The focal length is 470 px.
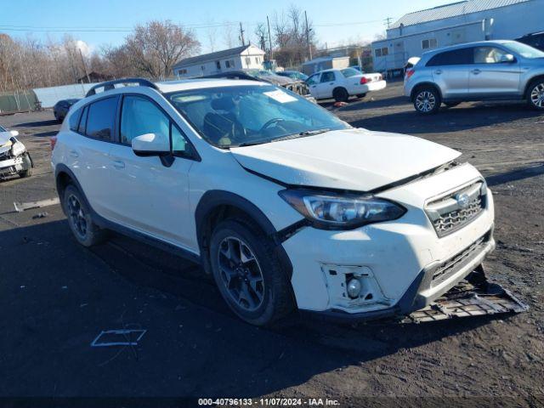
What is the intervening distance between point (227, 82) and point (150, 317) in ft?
7.72

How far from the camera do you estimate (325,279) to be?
2.86 m

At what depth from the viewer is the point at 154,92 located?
418 centimetres

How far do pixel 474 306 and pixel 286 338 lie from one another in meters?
1.33

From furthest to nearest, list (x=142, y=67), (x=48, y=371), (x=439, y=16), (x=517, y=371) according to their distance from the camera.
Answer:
(x=142, y=67) → (x=439, y=16) → (x=48, y=371) → (x=517, y=371)

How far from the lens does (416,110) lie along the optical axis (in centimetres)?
1524

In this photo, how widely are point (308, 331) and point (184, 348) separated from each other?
2.93 ft

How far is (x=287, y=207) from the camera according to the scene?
9.71 feet

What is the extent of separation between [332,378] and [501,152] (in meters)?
7.09

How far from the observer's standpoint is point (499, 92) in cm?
1275

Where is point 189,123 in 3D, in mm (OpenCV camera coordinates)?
(-666, -646, 3801)

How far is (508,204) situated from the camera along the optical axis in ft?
18.4

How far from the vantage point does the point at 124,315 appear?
3.92m

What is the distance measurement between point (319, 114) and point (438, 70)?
35.2 ft

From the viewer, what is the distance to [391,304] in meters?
2.83

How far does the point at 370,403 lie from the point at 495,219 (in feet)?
10.9

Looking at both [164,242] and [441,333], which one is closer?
[441,333]

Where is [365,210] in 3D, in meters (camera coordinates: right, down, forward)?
(0.56, 0.04, 2.82)

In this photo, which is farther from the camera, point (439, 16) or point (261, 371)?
point (439, 16)

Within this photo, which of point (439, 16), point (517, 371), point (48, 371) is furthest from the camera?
point (439, 16)

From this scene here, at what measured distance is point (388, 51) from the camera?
39.0 meters

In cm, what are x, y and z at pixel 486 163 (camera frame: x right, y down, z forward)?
(353, -66, 779)

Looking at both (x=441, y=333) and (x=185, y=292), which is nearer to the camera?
(x=441, y=333)
